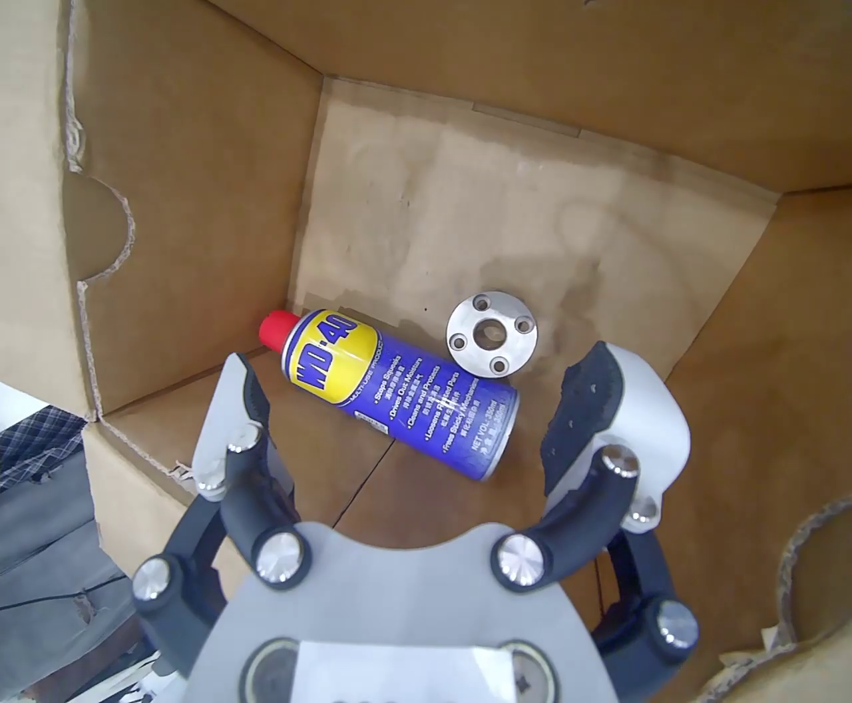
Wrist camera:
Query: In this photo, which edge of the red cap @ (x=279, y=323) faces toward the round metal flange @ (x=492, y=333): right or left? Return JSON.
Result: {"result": "right"}
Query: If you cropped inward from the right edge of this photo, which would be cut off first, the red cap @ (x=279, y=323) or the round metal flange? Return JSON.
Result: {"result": "the round metal flange"}
